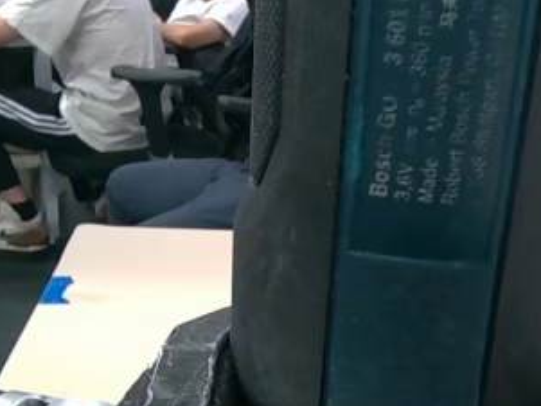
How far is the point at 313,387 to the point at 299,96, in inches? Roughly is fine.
It comes to 1 in.
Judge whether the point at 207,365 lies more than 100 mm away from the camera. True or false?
false
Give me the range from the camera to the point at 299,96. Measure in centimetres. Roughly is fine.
About 6 cm from the camera.
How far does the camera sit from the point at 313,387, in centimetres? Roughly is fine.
Its depth is about 7 cm.
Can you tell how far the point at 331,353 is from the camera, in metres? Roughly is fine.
0.07 m or so.
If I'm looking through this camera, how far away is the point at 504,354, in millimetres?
About 64 mm from the camera.
